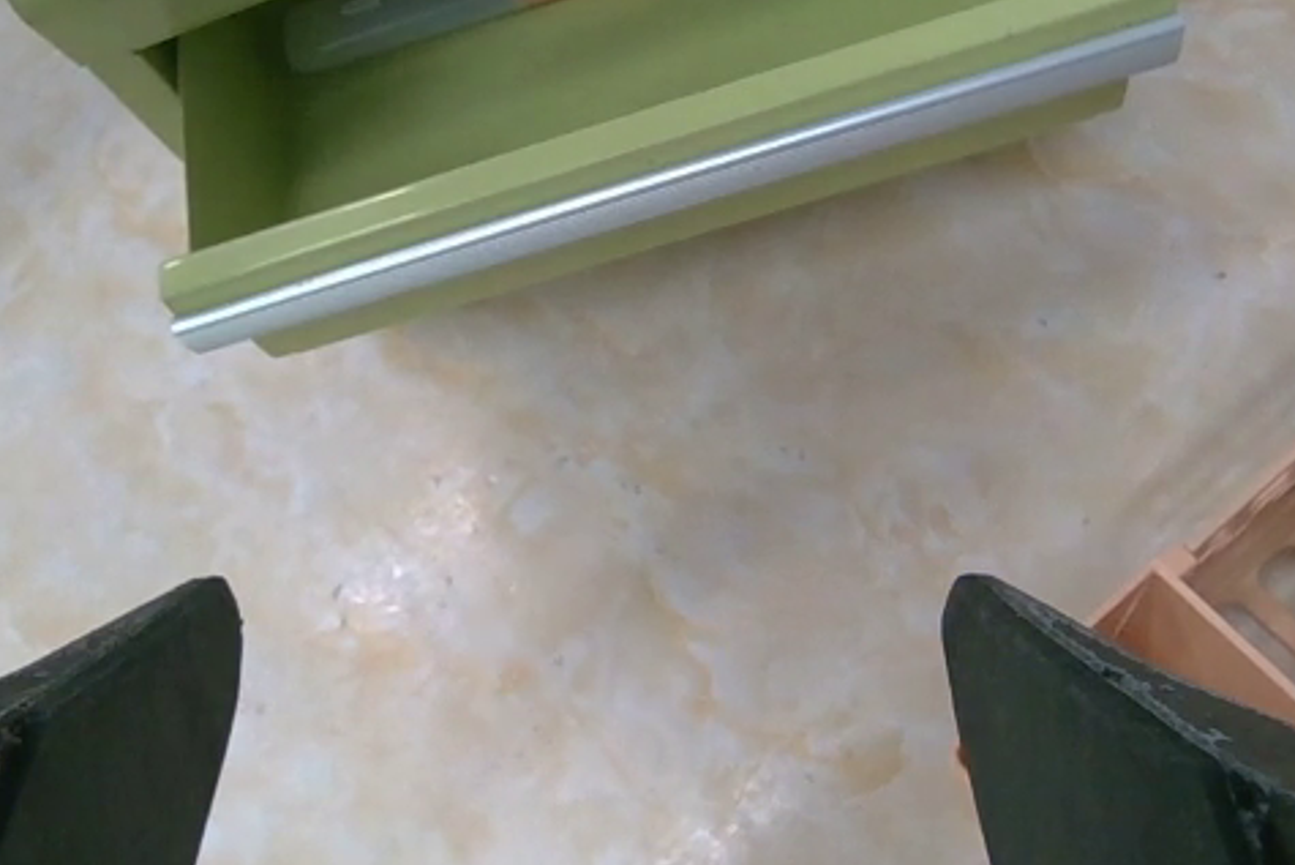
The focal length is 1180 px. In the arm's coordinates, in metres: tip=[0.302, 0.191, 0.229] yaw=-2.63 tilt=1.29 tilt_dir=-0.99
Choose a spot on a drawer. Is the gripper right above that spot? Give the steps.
Drawer: at (633, 135)
Going straight down, the gripper lands at: (766, 808)
Gap right in the image ~ -0.010 m
Gap up in the image ~ 0.132 m
Image right, in the arm's axes = (cos(yaw), sin(yaw)) = (cos(-2.63), sin(-2.63)) = (-0.872, -0.490)
Image up, in the arm's axes = (-sin(yaw), cos(yaw)) = (0.490, -0.872)
Move = gap right * image right + gap up * image up = -0.010 * (-0.872, -0.490) + 0.132 * (0.490, -0.872) = (0.073, -0.110) m
Goal = tip + move = (0.302, 0.191) + (0.073, -0.110) = (0.375, 0.081) m
Length of the move = sqrt(0.073**2 + (-0.110)**2) = 0.132 m
Lined up (within 0.02 m)? 0.132 >= 0.02, so no
